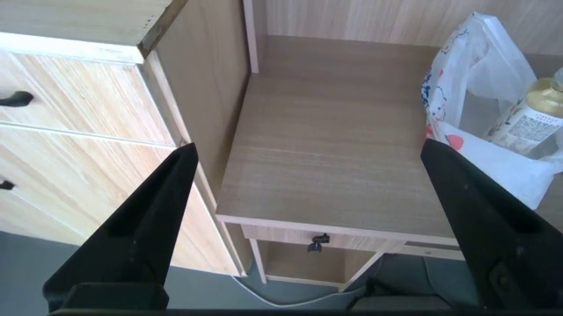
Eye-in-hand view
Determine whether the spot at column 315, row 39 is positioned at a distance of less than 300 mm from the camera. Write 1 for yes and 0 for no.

0

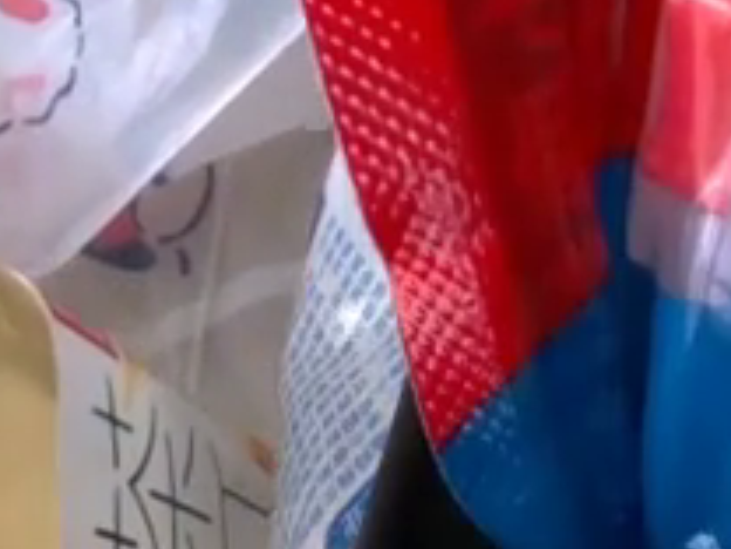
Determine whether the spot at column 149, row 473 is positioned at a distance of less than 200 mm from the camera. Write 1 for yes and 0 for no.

1

